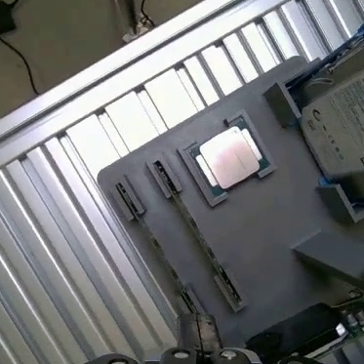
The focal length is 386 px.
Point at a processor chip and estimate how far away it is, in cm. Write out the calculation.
Pixel: (228, 157)
Opposite edges: (203, 172), (254, 143)
Apparent size = sqrt((254 - 203)**2 + (172 - 143)**2) = 59 px
Real size ~ 4.9 cm
Distance from the camera = focal length * real size / apparent size = 386 * 4.9 / 59 = 32.1 cm
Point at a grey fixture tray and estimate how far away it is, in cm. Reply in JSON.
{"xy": [272, 233], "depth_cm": 33.4}
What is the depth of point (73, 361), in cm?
34.8
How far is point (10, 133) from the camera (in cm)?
34.1
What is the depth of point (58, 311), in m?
0.347
